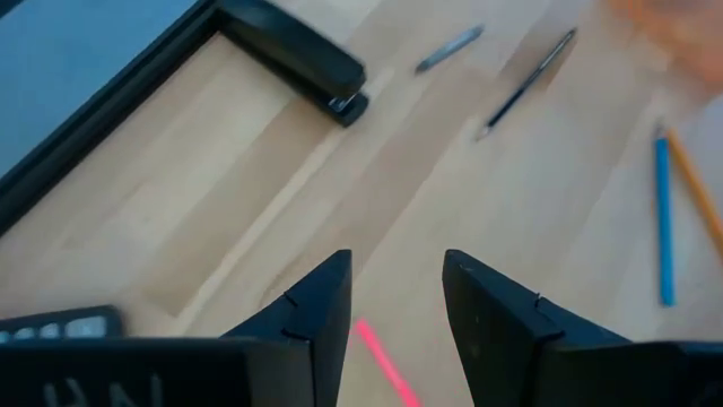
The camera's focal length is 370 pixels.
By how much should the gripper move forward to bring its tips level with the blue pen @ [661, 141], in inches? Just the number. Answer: 10.3
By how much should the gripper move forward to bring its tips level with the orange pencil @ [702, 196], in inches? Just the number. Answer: 9.1
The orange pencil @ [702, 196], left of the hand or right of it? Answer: right
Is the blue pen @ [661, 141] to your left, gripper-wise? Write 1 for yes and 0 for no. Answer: 0
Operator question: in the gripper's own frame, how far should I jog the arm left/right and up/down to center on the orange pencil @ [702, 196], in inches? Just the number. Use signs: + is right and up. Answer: 12.2, -2.1
